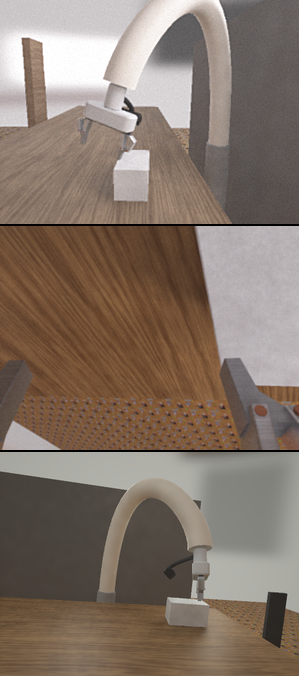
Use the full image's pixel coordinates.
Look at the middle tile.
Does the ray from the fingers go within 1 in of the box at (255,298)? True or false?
false
